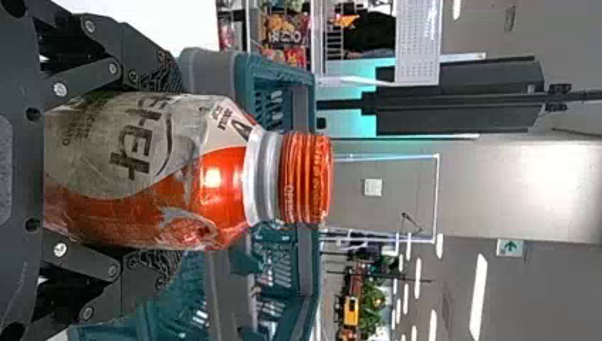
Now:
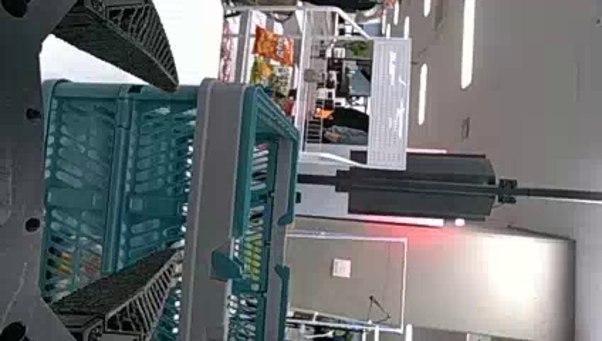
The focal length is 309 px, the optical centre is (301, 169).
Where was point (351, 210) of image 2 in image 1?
[380, 133]
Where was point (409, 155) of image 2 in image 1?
[443, 66]
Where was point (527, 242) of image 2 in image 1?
[574, 147]
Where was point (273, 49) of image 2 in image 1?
out of view
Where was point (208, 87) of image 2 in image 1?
[189, 57]
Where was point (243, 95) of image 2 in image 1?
[233, 65]
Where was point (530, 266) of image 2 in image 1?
[574, 171]
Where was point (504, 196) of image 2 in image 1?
[554, 104]
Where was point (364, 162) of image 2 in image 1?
[391, 80]
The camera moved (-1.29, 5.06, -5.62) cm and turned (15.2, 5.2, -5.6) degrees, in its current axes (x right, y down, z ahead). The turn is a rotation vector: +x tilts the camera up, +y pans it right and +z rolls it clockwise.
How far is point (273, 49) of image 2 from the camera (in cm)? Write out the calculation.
In image 1: out of view, so can't triangulate
Estimated depth ≈ 161.8 cm
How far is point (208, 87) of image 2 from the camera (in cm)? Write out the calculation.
In image 1: (189, 57)
Lens distortion: small
Corrected for the turn = (189, 57) rotated by (-15.2, -5.2, 5.6) degrees = (172, 130)
Parallax in y = 130 − 87 = 43 px
Pixels from centre = 130 − 169 = -39 px
Depth = (focal length × move down − pixels from centre × move ahead) ÷ parallax = (309 × 5.06 − (-39) × (-5.62)) ÷ 43 = (1563.54 − 219.18) ÷ 43 = 1344.36 ÷ 43 = 31.3 cm
